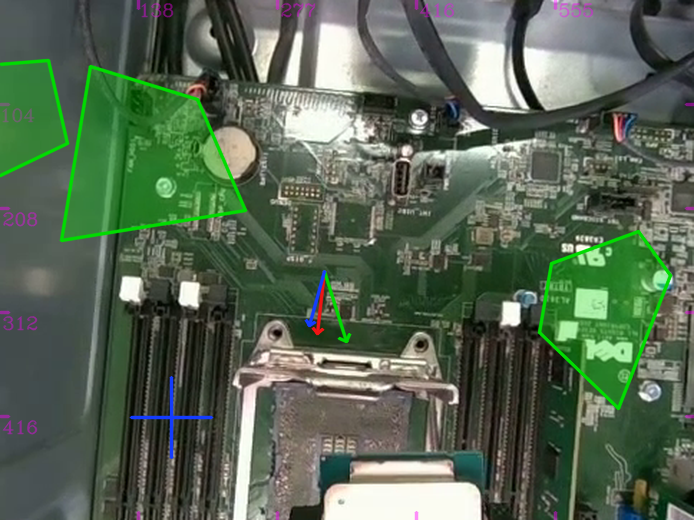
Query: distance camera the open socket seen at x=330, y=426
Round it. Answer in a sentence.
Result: Its depth is about 0.21 m.
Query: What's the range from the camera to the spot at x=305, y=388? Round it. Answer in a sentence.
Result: It's roughly 0.21 m from the lens.
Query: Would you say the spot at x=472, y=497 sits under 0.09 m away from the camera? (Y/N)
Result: N
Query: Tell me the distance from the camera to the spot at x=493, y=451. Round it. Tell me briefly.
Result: About 0.21 m from the camera.
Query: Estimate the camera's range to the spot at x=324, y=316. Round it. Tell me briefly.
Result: Looks like 0.22 m.
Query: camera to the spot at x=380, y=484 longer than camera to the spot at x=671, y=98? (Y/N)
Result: N
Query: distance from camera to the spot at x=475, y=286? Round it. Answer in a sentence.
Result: That's 0.22 m.
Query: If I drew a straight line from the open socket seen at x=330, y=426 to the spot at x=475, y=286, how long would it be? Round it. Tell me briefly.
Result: Estimated: 0.08 m.
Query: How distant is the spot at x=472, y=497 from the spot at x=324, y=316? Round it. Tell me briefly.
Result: About 0.10 m, straight-line.
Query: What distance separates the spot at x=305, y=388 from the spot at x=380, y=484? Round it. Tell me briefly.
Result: Around 0.07 m, point to point.
